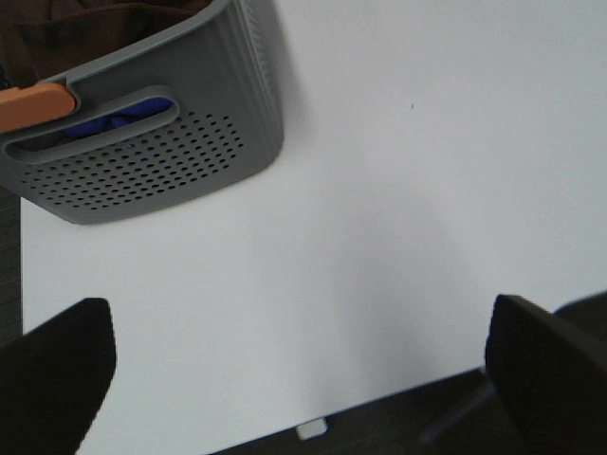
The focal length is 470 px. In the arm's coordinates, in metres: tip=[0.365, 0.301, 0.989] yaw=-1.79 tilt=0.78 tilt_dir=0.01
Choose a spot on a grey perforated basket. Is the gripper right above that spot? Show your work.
Grey perforated basket: pixel (218, 136)
Spot straight below the gripper: (366, 379)
Gap right in the picture ≈ -0.106 m
Gap up in the picture ≈ 0.179 m
Picture right, in the arm's axes = (cos(yaw), sin(yaw)) = (cos(-1.79), sin(-1.79)) = (-0.217, -0.976)
Picture up, in the arm's axes = (-sin(yaw), cos(yaw)) = (0.976, -0.217)
Move = gap right × picture right + gap up × picture up = -0.106 × (-0.217, -0.976) + 0.179 × (0.976, -0.217) = (0.198, 0.065) m
Target = tip + move = (0.365, 0.301) + (0.198, 0.065) = (0.563, 0.366) m
Length of the move = √(0.198² + 0.065²) = 0.208 m
Lined up (within 0.02 m)? 0.208 ≥ 0.02, so no
